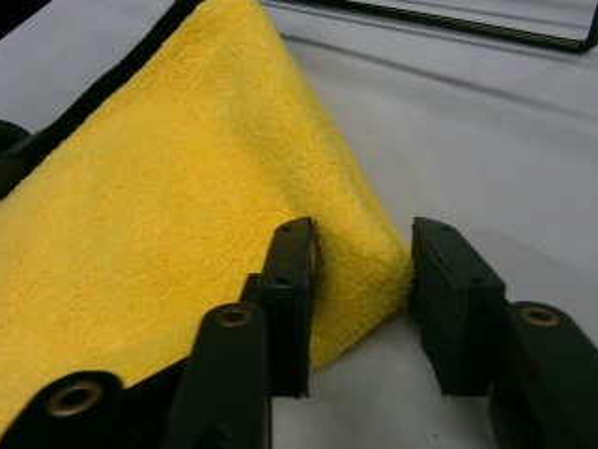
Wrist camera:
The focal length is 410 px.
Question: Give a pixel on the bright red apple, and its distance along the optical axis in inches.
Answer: No bright red apple visible

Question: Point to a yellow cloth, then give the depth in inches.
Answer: (165, 204), 5.8 in

